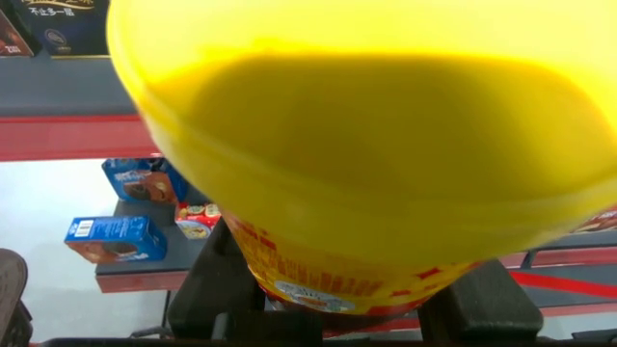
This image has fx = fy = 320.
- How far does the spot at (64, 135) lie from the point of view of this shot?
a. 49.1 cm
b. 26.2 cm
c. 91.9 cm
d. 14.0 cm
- b
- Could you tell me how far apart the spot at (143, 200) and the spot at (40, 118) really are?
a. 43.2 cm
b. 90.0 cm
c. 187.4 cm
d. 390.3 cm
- a
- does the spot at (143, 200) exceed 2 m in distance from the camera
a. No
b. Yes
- a
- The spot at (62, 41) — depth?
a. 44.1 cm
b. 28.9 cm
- b
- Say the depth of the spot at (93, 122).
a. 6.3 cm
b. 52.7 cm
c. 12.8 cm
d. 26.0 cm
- d
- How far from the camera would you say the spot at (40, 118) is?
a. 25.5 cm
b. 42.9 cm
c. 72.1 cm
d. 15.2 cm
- a
